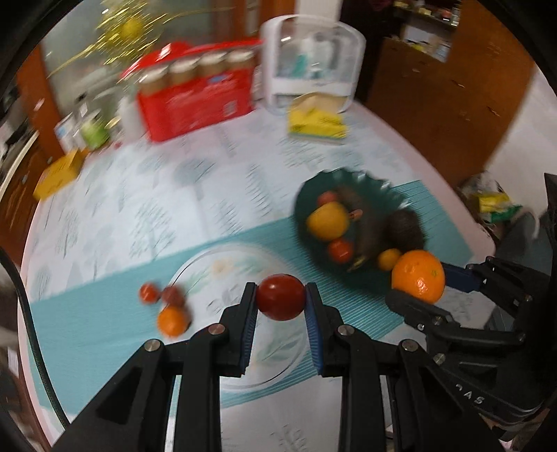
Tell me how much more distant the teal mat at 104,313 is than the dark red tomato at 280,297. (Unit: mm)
Approximately 121 millimeters.
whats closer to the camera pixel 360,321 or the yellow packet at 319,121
Pixel 360,321 is closer to the camera.
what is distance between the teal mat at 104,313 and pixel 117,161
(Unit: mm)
Close to 374 millimeters.
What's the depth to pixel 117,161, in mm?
That's 401 millimeters.
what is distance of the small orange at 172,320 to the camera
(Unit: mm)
I'd say 214 millimeters.
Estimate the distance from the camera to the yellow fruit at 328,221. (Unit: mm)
281 millimeters from the camera.
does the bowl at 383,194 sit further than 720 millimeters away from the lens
No
